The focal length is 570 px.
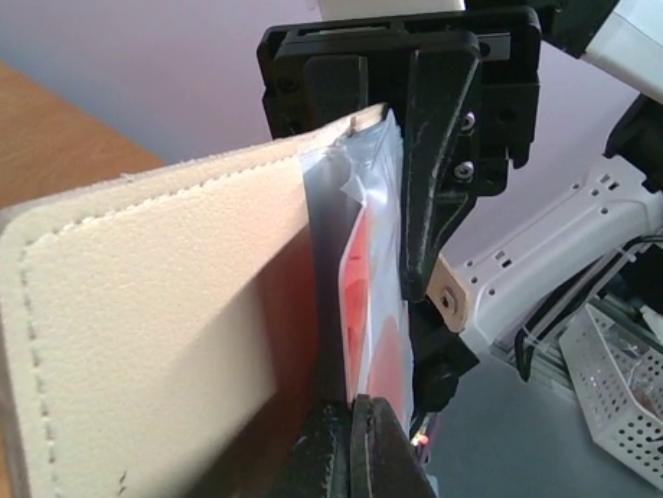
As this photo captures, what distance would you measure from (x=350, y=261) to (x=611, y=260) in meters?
0.745

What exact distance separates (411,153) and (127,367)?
4.54 inches

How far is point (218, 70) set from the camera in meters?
0.703

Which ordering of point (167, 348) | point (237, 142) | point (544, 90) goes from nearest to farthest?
1. point (167, 348)
2. point (544, 90)
3. point (237, 142)

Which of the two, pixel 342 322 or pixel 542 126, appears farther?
pixel 542 126

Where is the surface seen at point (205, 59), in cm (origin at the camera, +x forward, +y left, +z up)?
(70.0, 15.7, 23.6)

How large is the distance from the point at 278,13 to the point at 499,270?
0.417 m

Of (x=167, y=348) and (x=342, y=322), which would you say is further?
(x=342, y=322)

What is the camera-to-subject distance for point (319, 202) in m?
0.102

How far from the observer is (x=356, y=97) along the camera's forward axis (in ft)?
0.574

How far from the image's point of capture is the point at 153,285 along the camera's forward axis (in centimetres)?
6.7

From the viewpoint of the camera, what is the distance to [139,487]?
69 millimetres

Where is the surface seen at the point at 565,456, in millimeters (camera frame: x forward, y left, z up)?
(703, -293, -259)

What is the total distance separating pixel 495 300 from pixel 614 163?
0.149 meters

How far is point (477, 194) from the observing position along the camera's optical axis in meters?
0.209

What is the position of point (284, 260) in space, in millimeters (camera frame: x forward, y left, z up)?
(93, 8, -2)

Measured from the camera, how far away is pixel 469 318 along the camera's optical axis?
45.5 centimetres

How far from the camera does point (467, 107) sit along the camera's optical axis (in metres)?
0.173

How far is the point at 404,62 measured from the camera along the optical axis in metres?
0.181

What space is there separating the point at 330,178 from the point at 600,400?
80.1 centimetres

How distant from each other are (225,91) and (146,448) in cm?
69.1

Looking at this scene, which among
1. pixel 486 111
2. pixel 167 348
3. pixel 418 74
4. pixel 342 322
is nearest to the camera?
pixel 167 348

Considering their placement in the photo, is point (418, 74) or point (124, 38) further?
point (124, 38)
